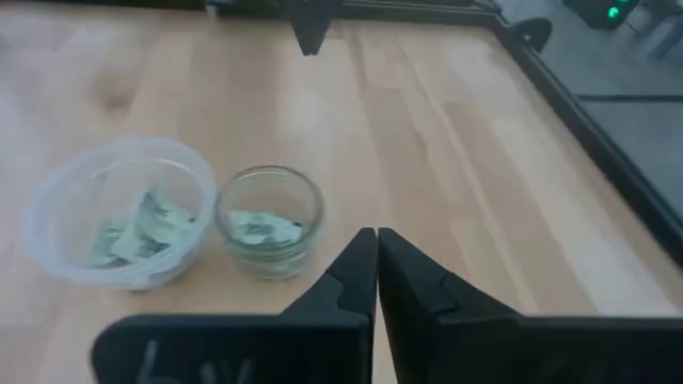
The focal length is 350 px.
At what distance from the camera does the spot at pixel 69,85 appear?
343 mm.

Depth comparison between the spot at pixel 657,174 and the spot at pixel 593,30: which is farther?
The spot at pixel 593,30.

Estimate the distance from the camera to the spot at pixel 453,31.
520 mm.

Determine whether the spot at pixel 44,32 or the spot at pixel 252,285 is closer to the camera.
The spot at pixel 252,285.

Is it more than 600 mm from the camera to the spot at pixel 34,188? Return a boolean.
False

